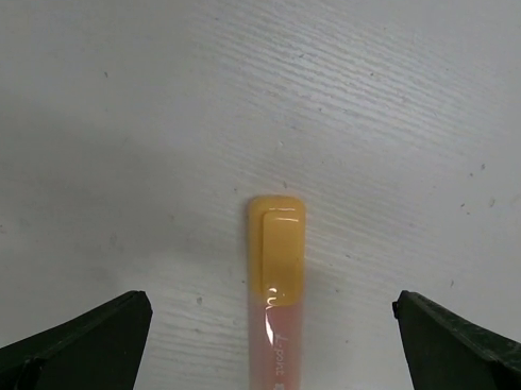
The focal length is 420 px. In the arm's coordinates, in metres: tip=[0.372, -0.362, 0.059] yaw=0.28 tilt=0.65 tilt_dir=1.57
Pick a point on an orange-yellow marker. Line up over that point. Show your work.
Orange-yellow marker: at (275, 216)
Going straight down, the gripper lands at: (262, 278)
Gap right in the image ≈ 0.006 m
Gap up in the image ≈ 0.025 m
Image right, in the arm's axes = (cos(yaw), sin(yaw)) = (cos(0.28), sin(0.28)) = (0.961, 0.276)
Image up, in the arm's axes = (-sin(yaw), cos(yaw)) = (-0.276, 0.961)
Move = gap right × image right + gap up × image up = 0.006 × (0.961, 0.276) + 0.025 × (-0.276, 0.961) = (-0.001, 0.026) m
New position = tip + move = (0.372, -0.362) + (-0.001, 0.026) = (0.371, -0.336) m
Length of the move = √((-0.001)² + 0.026²) = 0.026 m
Lined up before the move (within 0.02 m)? 0.026 ≥ 0.02, so no
